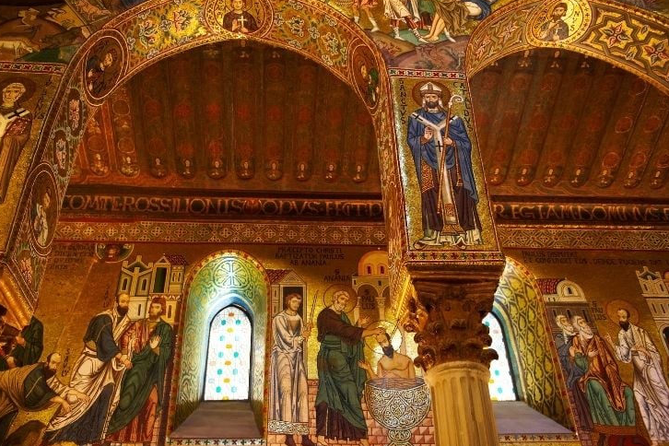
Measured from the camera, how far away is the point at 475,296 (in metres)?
5.39

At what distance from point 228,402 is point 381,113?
409 cm

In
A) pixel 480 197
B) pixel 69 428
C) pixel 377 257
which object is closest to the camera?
pixel 480 197

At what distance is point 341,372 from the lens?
8.20m

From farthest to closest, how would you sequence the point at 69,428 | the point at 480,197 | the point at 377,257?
1. the point at 377,257
2. the point at 69,428
3. the point at 480,197

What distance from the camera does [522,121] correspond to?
9.70m

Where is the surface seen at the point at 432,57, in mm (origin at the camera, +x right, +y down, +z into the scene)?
(1009, -1702, 6873)

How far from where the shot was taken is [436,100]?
6.59 m

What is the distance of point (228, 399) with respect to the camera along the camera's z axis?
8.42 m

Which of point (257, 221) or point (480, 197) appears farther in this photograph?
point (257, 221)

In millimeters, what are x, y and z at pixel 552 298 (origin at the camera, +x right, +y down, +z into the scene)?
(2957, 1019, 9107)

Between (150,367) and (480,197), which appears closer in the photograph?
(480,197)

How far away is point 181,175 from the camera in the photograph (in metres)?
9.87

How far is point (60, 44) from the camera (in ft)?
21.3

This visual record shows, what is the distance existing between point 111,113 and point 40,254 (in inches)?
150

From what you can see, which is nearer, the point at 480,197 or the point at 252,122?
the point at 480,197

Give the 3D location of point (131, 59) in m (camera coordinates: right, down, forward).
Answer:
(-2.22, -1.79, 7.25)

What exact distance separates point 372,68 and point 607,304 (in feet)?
15.7

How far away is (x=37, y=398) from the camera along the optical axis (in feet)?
25.0

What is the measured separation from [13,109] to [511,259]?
21.6 ft

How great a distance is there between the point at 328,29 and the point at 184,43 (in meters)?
1.61

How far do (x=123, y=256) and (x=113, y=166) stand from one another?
1.47 m

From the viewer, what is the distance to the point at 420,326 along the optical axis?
546 centimetres
